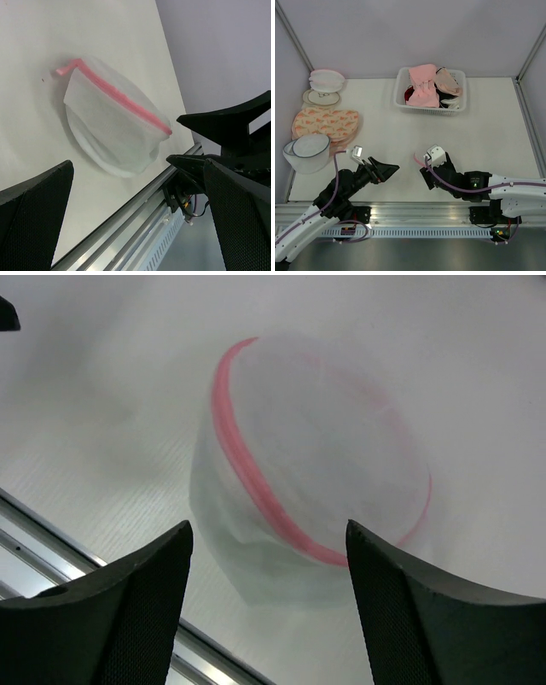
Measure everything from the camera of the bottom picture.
The fingertips would draw even with the laundry bag at pixel (316, 454) after a forward move of 11.3 cm.
The side offset from the fingertips to the laundry bag at pixel (316, 454) works out to 3.9 cm to the right.
